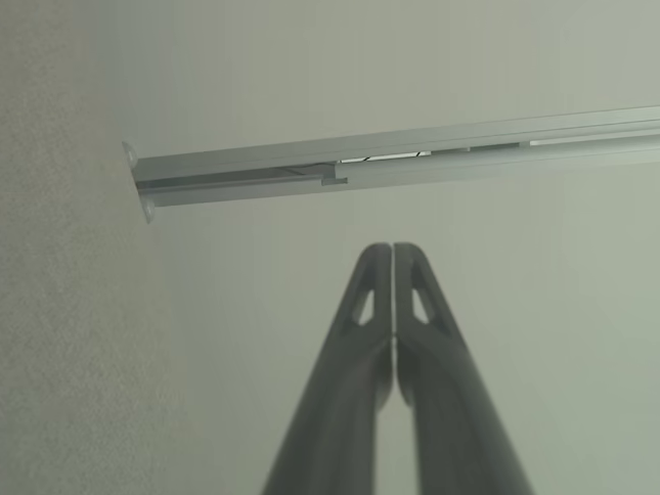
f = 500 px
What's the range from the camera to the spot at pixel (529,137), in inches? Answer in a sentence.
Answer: Along the camera's viewing axis, the spot at pixel (529,137) is 25.3 in out.
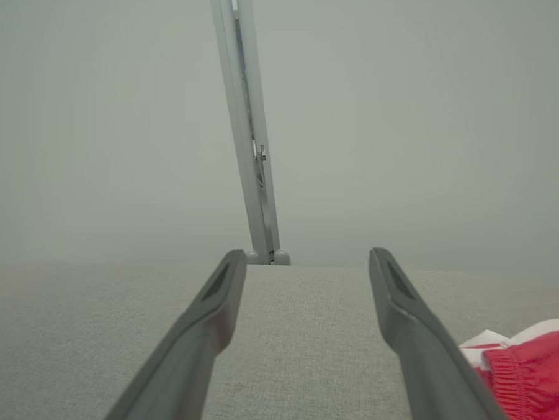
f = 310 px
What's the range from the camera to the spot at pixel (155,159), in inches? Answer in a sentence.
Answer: Along the camera's viewing axis, the spot at pixel (155,159) is 30.0 in out.
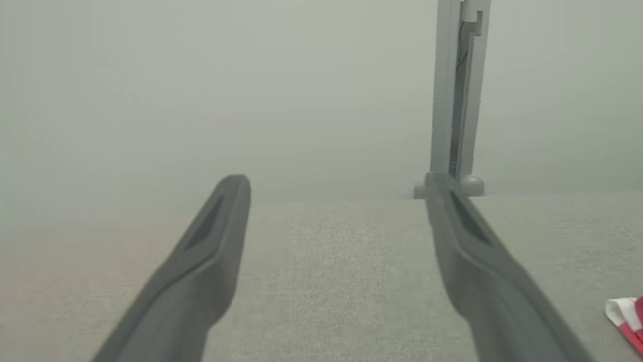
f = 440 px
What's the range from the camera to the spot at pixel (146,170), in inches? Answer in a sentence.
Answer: Along the camera's viewing axis, the spot at pixel (146,170) is 28.9 in out.
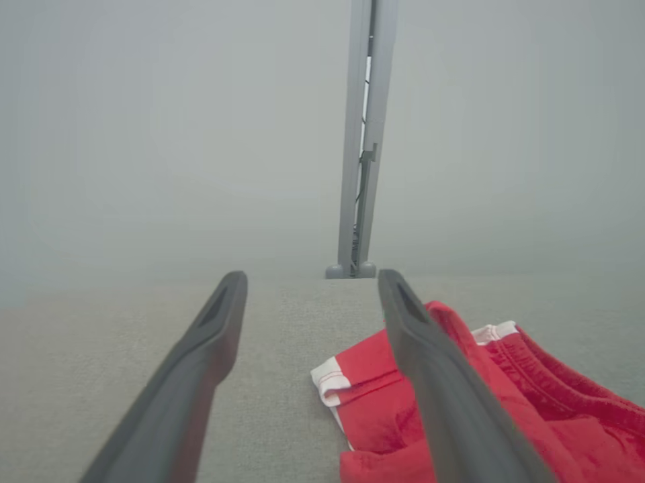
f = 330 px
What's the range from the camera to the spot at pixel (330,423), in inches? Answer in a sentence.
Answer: Along the camera's viewing axis, the spot at pixel (330,423) is 9.5 in out.
